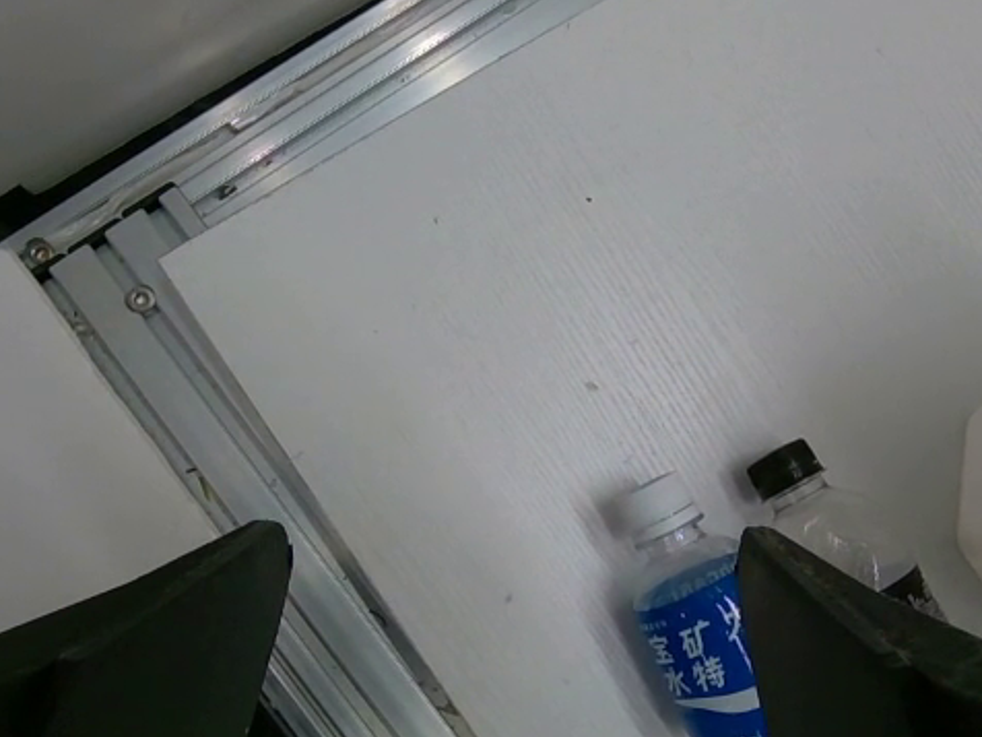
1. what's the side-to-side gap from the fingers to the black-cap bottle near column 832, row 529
12.8 centimetres right, more or less.
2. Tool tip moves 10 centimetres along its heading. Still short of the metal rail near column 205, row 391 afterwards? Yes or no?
Yes
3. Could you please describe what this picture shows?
Two dark gripper fingers reach in from the bottom of the view over a pale board edged with metal rails, where a bottle with a blue label and a clear bottle with a black cap are lying.
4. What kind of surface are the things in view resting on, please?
A pale, wood-grained board
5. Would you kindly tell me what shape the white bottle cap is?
The white cap is a short cylinder.
